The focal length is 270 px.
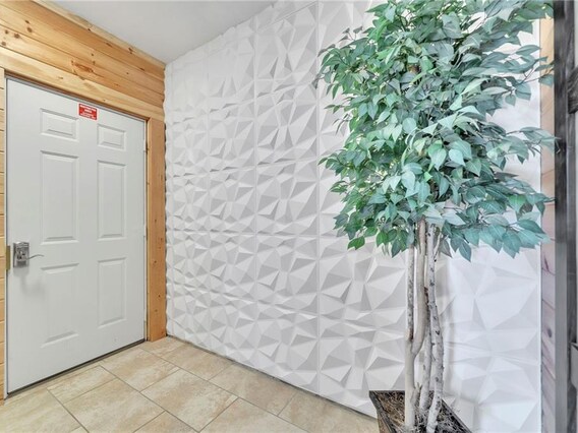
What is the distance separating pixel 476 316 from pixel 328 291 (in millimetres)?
770

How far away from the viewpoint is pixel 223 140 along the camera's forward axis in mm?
2207

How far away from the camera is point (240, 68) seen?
2.11 metres

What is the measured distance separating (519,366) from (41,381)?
9.67ft

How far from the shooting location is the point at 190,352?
7.63 ft

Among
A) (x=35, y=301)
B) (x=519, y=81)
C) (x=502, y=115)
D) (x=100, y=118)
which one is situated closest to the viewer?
(x=519, y=81)

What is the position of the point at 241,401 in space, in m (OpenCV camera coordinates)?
(-0.32, 1.22, 1.73)

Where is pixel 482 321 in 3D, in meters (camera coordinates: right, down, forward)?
(0.93, 0.51, 1.34)

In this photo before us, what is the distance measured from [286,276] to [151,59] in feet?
8.10

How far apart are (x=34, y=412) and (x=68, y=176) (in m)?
1.60

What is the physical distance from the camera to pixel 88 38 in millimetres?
2081

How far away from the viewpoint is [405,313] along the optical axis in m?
1.53

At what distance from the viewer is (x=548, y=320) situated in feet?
3.83

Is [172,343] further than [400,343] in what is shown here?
Yes

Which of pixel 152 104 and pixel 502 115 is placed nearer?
pixel 502 115

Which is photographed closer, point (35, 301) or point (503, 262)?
point (503, 262)

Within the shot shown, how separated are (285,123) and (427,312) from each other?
144 cm

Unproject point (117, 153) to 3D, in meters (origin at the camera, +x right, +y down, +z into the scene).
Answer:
(-1.56, -0.57, 2.32)

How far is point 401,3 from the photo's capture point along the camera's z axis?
2.90ft

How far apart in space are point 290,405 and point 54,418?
4.71 ft

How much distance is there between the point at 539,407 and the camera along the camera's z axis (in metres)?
1.25

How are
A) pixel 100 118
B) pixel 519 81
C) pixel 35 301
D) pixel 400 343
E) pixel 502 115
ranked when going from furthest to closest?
pixel 100 118 → pixel 35 301 → pixel 400 343 → pixel 502 115 → pixel 519 81

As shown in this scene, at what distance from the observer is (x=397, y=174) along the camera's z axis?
2.90 ft
